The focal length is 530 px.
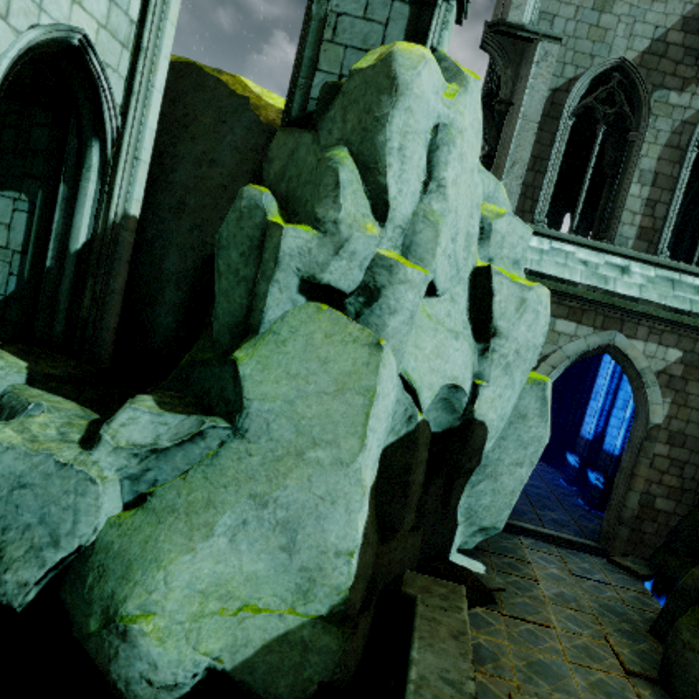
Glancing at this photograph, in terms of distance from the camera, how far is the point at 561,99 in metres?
13.2

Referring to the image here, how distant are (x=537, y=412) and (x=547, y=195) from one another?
6218 millimetres

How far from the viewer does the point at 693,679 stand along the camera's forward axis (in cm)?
649

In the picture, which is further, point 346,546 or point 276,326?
point 276,326

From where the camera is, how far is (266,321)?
687 cm

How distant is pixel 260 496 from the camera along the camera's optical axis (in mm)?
6038

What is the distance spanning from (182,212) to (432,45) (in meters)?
4.94

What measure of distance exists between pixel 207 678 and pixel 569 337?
10.5 metres

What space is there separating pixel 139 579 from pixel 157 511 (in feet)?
2.44

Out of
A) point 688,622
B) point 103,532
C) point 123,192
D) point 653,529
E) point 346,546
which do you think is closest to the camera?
point 346,546

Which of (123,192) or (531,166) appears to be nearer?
(123,192)

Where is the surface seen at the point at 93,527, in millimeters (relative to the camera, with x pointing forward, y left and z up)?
(6283, 2883, -2063)

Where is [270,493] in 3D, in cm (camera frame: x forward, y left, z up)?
(603, 88, -165)

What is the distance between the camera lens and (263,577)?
5872 mm

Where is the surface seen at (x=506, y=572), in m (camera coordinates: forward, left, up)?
(10.02, -3.18, -4.53)

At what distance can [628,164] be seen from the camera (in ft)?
42.2

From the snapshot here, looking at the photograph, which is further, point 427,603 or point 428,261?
point 428,261

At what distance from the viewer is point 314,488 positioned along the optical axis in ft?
19.7

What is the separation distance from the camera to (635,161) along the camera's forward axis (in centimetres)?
1280

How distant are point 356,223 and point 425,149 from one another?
67.3 inches

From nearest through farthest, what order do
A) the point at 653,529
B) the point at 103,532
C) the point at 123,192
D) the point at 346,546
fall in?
the point at 346,546, the point at 103,532, the point at 123,192, the point at 653,529

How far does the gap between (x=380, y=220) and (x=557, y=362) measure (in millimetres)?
7410

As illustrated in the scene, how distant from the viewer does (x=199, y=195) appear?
9907 millimetres
